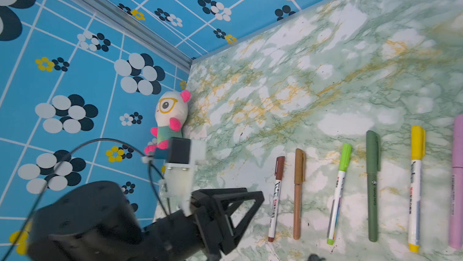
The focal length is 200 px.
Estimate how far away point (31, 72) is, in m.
0.485
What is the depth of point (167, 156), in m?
0.257
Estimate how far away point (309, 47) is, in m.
0.409
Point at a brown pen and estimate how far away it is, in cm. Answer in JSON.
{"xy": [300, 156], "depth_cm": 35.0}
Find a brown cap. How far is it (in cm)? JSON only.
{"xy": [280, 162], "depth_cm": 37.4}
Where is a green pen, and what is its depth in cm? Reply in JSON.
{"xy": [374, 140], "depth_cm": 28.2}
